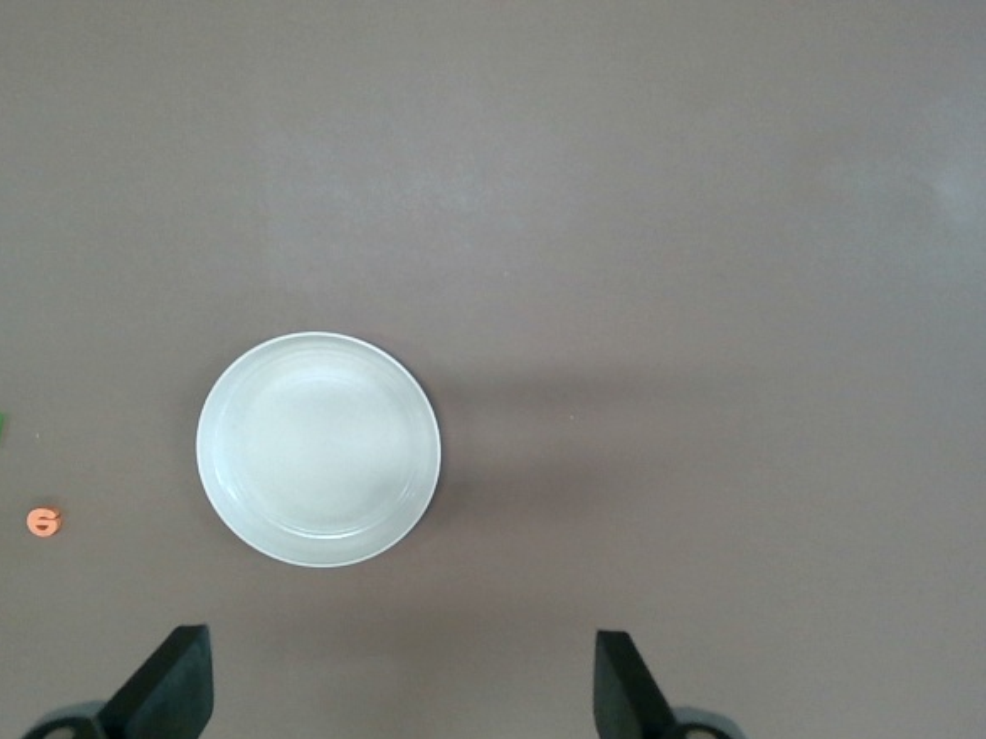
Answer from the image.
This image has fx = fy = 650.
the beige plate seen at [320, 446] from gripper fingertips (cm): 40
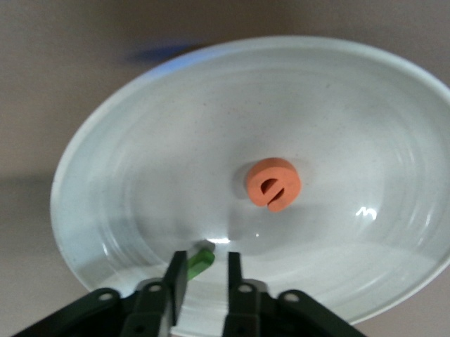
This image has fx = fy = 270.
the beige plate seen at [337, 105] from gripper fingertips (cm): 12
